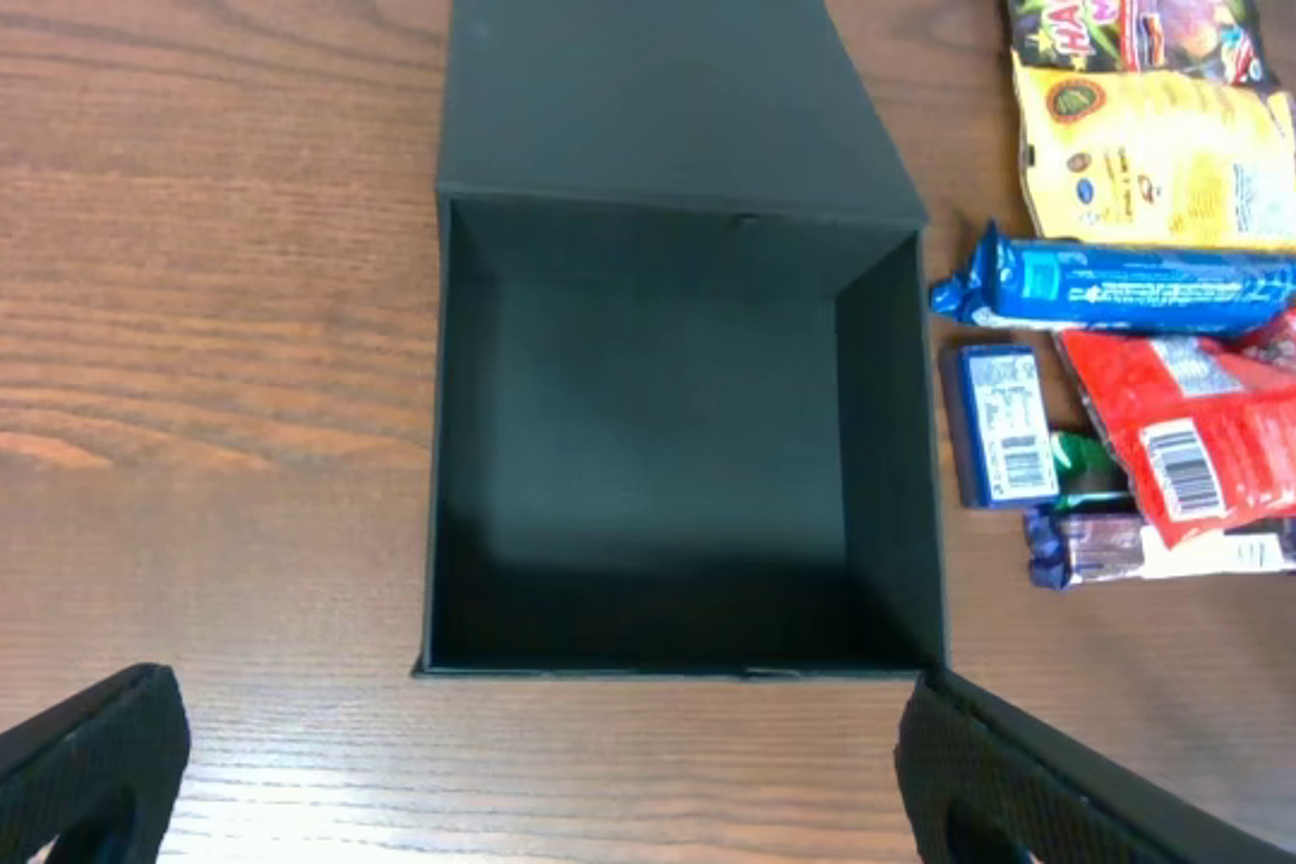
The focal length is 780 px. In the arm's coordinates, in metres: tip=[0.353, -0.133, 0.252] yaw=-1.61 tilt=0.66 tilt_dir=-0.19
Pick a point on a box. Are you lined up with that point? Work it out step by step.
Box: pixel (687, 514)
Going straight down, the gripper lands at: (467, 621)
Gap right in the image ≈ 0.102 m
Gap up in the image ≈ 0.049 m
Image right, in the arm's axes = (cos(yaw), sin(yaw)) = (cos(-1.61), sin(-1.61)) = (-0.039, -0.999)
Image up, in the arm's axes = (-sin(yaw), cos(yaw)) = (0.999, -0.039)
Move = gap right × image right + gap up × image up = 0.102 × (-0.039, -0.999) + 0.049 × (0.999, -0.039) = (0.045, -0.104) m
Goal = tip + move = (0.353, -0.133) + (0.045, -0.104) = (0.398, -0.237) m
Length of the move = √(0.045² + (-0.104)²) = 0.113 m
Lined up (within 0.02 m)? 0.113 ≥ 0.02, so no
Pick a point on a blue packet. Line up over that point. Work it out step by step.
Blue packet: pixel (1035, 284)
Going straight down, the gripper lands at: (467, 621)
Gap right in the image ≈ 0.255 m
Gap up in the image ≈ 0.152 m
Image right, in the arm's axes = (cos(yaw), sin(yaw)) = (cos(-1.61), sin(-1.61)) = (-0.039, -0.999)
Image up, in the arm's axes = (-sin(yaw), cos(yaw)) = (0.999, -0.039)
Move = gap right × image right + gap up × image up = 0.255 × (-0.039, -0.999) + 0.152 × (0.999, -0.039) = (0.142, -0.261) m
Goal = tip + move = (0.353, -0.133) + (0.142, -0.261) = (0.495, -0.394) m
Length of the move = √(0.142² + (-0.261)²) = 0.297 m
Lined up before the move (within 0.02 m)? 0.297 ≥ 0.02, so no
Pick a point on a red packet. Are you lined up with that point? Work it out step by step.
Red packet: pixel (1194, 406)
Going straight down, the gripper lands at: (467, 621)
Gap right in the image ≈ 0.322 m
Gap up in the image ≈ 0.095 m
Image right, in the arm's axes = (cos(yaw), sin(yaw)) = (cos(-1.61), sin(-1.61)) = (-0.039, -0.999)
Image up, in the arm's axes = (-sin(yaw), cos(yaw)) = (0.999, -0.039)
Move = gap right × image right + gap up × image up = 0.322 × (-0.039, -0.999) + 0.095 × (0.999, -0.039) = (0.082, -0.325) m
Goal = tip + move = (0.353, -0.133) + (0.082, -0.325) = (0.435, -0.458) m
Length of the move = √(0.082² + (-0.325)²) = 0.335 m
Lined up (within 0.02 m)? 0.335 ≥ 0.02, so no
